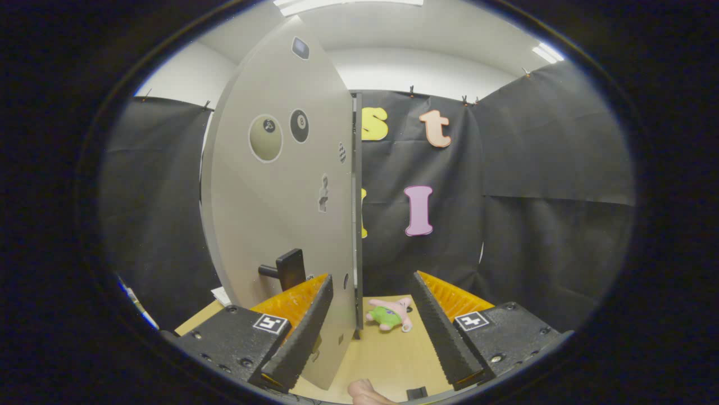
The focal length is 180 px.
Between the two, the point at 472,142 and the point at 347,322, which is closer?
the point at 347,322

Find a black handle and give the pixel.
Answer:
(289, 269)

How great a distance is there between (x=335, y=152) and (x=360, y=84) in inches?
40.68

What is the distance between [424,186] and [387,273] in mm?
610

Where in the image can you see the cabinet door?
(281,197)

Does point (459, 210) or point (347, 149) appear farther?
point (459, 210)

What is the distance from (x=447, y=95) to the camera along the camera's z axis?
92.6 cm

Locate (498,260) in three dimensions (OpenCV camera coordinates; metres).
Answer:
(0.751, 0.360, 0.758)

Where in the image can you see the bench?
(387,360)

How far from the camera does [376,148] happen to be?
3.153 ft

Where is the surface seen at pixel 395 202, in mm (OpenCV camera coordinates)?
(164, -15, 974)

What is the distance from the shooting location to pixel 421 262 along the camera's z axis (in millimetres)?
983

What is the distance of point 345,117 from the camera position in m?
0.384

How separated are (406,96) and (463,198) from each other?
813mm

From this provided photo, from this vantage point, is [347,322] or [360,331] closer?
[347,322]

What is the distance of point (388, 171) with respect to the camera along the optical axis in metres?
0.967

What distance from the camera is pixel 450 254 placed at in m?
0.967

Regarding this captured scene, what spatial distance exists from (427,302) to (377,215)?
2.867ft

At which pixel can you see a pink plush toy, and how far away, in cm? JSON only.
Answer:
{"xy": [390, 314], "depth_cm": 60.5}

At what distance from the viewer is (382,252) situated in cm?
98.4

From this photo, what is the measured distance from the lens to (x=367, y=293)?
1.004 metres
